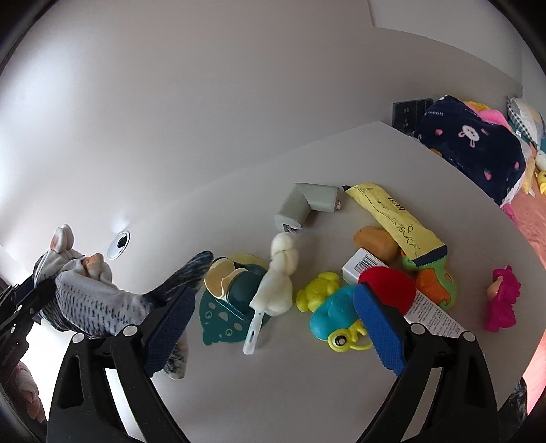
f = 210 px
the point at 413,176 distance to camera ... 24.2 cm.
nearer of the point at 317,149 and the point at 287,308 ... The point at 287,308.
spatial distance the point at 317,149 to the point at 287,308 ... 26.6 cm.
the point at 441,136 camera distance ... 30.2 cm.
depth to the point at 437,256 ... 13.2 cm.
